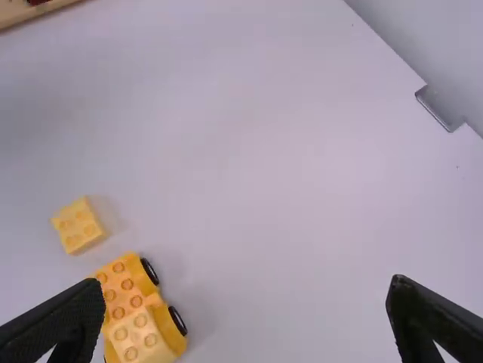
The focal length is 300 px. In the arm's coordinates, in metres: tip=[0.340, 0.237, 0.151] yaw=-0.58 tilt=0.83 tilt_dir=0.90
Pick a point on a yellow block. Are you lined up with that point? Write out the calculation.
Yellow block: at (79, 225)
Spot straight below the gripper: (224, 298)
Error right in the picture ~ -0.128 m
Error up in the picture ~ 0.059 m
Picture right, in the arm's axes = (cos(yaw), sin(yaw)) = (cos(-0.58), sin(-0.58)) = (0.836, -0.548)
Picture up, in the arm's axes = (-sin(yaw), cos(yaw)) = (0.548, 0.836)
Move = error right * picture right + error up * picture up = -0.128 * (0.836, -0.548) + 0.059 * (0.548, 0.836) = (-0.075, 0.119) m
New position = tip + move = (0.340, 0.237) + (-0.075, 0.119) = (0.265, 0.356) m
Length of the move = sqrt((-0.075)**2 + 0.119**2) = 0.141 m
Lined up (within 0.02 m)? 0.141 >= 0.02, so no
